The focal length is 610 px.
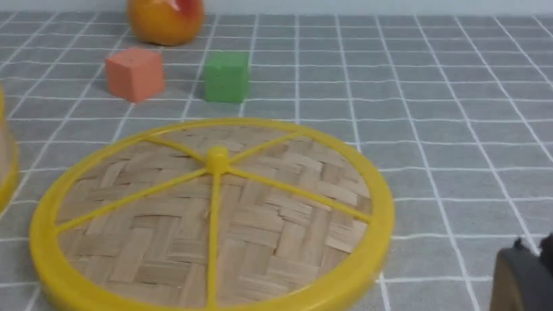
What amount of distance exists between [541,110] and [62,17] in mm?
544

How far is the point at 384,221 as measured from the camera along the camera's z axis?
0.375m

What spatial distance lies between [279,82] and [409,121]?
13.4 centimetres

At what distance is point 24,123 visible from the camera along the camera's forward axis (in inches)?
20.48

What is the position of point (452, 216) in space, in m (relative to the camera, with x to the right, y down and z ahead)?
(0.117, 0.040, 0.408)

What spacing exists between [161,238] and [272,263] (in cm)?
6.5

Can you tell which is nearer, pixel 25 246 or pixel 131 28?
pixel 25 246

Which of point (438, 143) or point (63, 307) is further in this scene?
point (438, 143)

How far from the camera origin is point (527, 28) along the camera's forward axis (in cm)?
69.8

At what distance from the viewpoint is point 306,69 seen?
61.1 cm

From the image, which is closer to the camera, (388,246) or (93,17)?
(388,246)

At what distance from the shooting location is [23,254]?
38.0 cm

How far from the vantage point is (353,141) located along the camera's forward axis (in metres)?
0.491

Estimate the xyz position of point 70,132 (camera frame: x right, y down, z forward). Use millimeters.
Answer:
(-169, -19, 506)

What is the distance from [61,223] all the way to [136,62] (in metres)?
0.210

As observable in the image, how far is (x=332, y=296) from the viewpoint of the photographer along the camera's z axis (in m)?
0.325

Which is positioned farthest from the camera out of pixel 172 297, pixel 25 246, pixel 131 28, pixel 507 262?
pixel 131 28

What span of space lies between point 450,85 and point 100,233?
36.0cm

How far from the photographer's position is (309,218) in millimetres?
365

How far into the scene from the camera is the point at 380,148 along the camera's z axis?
1.581 ft

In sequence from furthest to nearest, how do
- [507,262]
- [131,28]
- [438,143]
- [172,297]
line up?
1. [131,28]
2. [438,143]
3. [172,297]
4. [507,262]

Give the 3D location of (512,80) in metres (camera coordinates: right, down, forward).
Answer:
(0.224, -0.071, 0.581)

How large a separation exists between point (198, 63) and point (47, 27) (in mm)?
210
